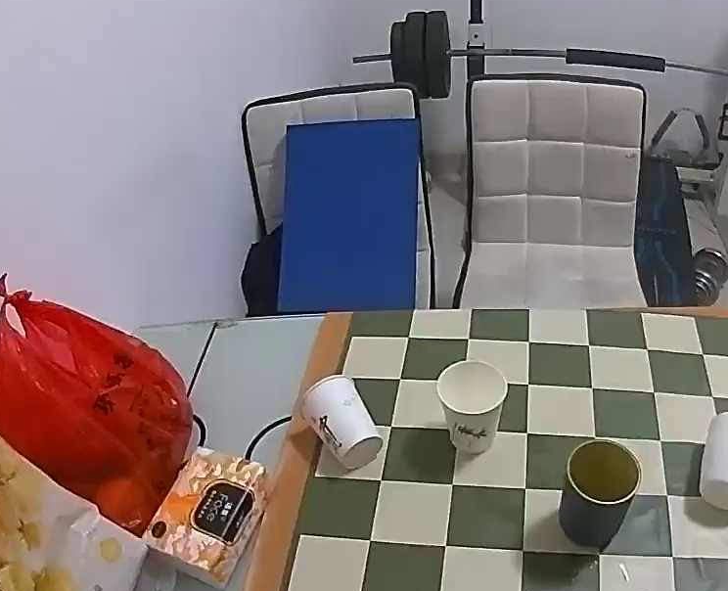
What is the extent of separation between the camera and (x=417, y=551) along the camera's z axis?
22.64 inches

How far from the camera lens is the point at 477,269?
4.574 ft

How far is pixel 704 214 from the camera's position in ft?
7.266

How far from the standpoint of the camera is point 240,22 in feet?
4.252

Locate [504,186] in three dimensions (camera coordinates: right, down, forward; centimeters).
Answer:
(32.1, -26.7, 138.7)

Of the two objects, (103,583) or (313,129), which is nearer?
(103,583)

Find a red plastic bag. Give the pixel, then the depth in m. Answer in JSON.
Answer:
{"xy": [81, 402], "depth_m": 0.594}

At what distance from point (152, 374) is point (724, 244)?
214.1 centimetres

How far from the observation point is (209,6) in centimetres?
113.8

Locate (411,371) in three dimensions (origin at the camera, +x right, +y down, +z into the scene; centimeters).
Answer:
(6.1, 9.8, 77.0)

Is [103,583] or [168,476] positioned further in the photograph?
[168,476]

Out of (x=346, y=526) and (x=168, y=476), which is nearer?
(x=346, y=526)

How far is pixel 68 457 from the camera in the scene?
0.591 m

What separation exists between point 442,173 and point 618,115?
1.398 meters

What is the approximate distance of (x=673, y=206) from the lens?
191.7 cm

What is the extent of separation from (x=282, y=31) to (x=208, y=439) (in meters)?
1.246

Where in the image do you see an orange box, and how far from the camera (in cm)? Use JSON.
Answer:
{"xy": [208, 517], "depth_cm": 58.9}

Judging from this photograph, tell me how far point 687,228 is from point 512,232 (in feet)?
2.728

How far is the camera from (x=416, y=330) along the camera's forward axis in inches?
32.61
